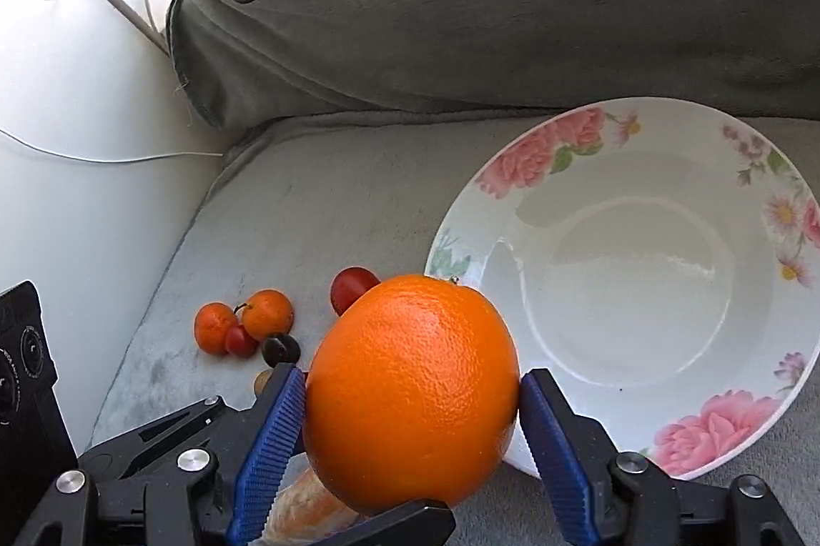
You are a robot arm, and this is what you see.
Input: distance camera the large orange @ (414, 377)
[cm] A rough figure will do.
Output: About 10 cm from the camera.
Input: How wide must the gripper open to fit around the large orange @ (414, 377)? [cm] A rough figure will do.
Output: Around 6 cm across.
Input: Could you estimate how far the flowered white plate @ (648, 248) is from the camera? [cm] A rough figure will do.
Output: The flowered white plate @ (648, 248) sits about 18 cm away.
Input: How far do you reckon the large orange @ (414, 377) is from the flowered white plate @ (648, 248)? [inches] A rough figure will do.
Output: Straight line: 5 in.
